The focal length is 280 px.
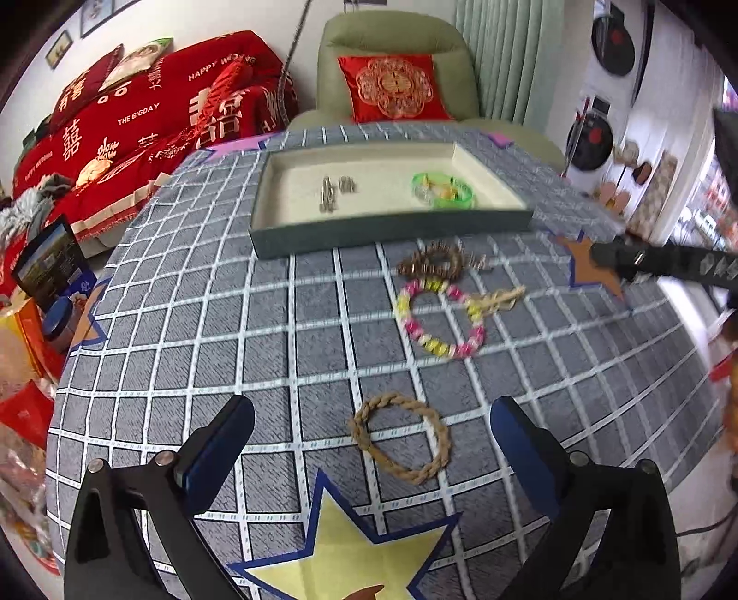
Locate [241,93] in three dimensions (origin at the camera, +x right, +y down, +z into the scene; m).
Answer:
(-0.437, -0.742, 0.654)

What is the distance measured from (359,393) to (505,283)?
162 millimetres

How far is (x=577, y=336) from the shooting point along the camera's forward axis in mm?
200

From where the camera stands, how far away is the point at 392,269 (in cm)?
23.8

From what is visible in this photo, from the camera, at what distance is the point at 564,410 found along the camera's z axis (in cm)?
16.1

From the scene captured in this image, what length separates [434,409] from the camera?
16.5 centimetres

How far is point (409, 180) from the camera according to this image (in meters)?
0.34

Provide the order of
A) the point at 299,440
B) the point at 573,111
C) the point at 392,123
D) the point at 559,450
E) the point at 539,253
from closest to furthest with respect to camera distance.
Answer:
the point at 559,450, the point at 299,440, the point at 539,253, the point at 392,123, the point at 573,111

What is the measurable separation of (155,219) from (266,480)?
1.232 feet

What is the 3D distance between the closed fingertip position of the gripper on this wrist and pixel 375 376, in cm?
4.9

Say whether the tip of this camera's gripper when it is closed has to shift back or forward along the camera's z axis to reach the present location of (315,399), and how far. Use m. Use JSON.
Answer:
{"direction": "forward", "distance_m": 0.038}

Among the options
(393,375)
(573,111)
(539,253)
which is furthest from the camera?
(573,111)

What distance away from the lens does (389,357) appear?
0.616 ft

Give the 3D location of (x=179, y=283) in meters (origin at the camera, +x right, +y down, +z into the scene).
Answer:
(-0.185, -0.031, 0.226)

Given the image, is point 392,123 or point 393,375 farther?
point 392,123

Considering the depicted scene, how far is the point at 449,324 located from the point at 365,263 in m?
0.09

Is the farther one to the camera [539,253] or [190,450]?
[539,253]

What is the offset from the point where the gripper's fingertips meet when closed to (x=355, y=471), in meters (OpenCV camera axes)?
(-0.009, 0.052, 0.012)

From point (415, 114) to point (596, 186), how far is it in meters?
1.78

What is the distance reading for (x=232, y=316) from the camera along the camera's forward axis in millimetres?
205

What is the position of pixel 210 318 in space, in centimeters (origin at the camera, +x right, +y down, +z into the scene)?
(-13.0, 0.2, 20.3)

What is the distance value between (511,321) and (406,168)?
0.898 feet

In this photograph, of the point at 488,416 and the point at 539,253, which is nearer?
the point at 488,416

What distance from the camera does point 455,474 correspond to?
141 mm

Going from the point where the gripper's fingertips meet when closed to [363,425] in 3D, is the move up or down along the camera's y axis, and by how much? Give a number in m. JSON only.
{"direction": "down", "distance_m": 0.030}

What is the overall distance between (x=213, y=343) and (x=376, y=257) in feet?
0.50

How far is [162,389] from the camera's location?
0.16 m
